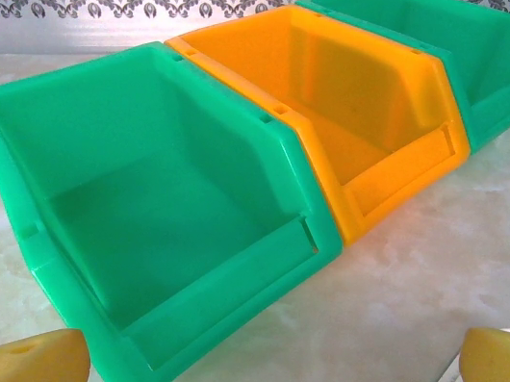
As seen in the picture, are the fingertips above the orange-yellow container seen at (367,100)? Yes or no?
No
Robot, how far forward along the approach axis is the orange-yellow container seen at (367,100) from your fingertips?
Approx. 220 mm
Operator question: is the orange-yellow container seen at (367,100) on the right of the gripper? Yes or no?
Yes
